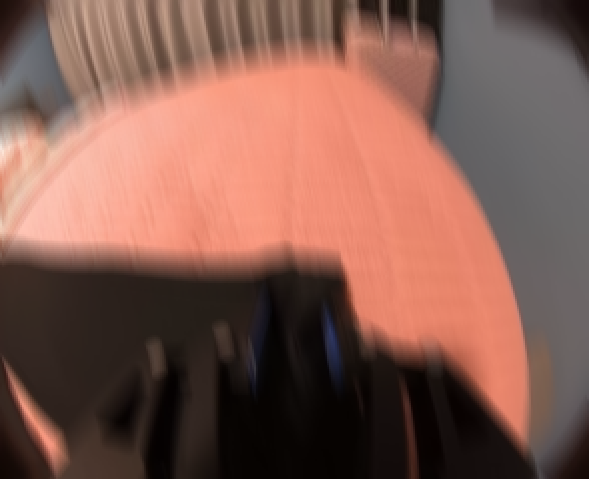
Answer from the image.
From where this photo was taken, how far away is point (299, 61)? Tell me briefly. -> About 19.4in from the camera.
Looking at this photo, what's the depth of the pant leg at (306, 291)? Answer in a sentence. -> The camera is 4.3in from the pant leg at (306, 291).
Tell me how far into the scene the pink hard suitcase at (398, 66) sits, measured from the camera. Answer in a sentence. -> The depth is 27.6in.
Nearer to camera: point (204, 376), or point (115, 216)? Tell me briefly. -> Looks like point (204, 376).
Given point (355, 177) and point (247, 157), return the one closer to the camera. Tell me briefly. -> Point (355, 177).
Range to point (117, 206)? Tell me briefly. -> Looks like 6.6in.
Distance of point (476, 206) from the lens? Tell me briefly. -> Maybe 5.6in.
